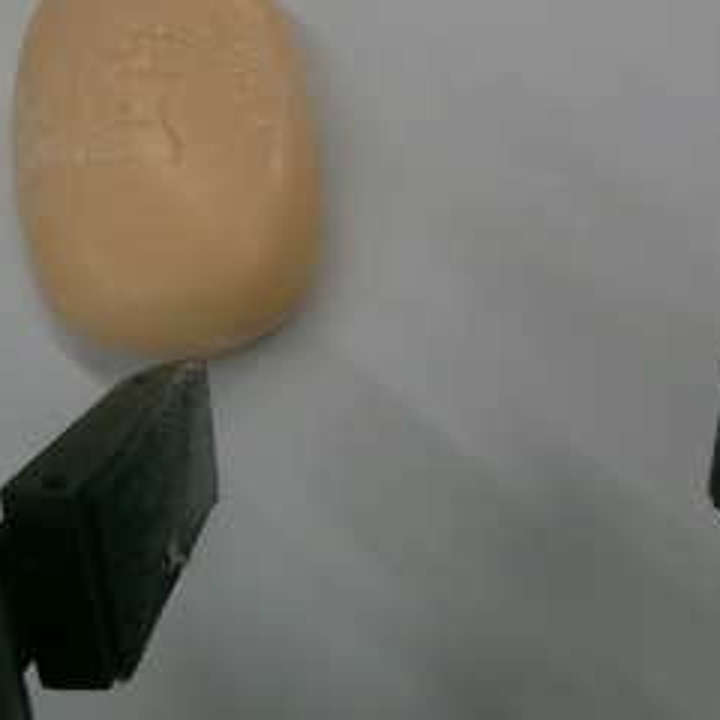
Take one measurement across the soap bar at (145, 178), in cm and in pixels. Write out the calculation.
Actual span: about 5.4 cm
Opposite edges: (16, 178), (319, 178)
Span in the image = 319 - 16 = 303 px
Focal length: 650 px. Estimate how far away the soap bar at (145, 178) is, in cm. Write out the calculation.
Distance from the camera = focal length * actual span / span in the image = 650 * 5.4 / 303 = 11.6 cm
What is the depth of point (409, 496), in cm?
12.5
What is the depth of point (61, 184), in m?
0.11
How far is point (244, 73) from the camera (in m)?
0.12
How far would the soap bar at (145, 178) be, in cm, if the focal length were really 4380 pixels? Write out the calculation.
Distance from the camera = focal length * actual span / span in the image = 4380 * 5.4 / 303 = 78.1 cm
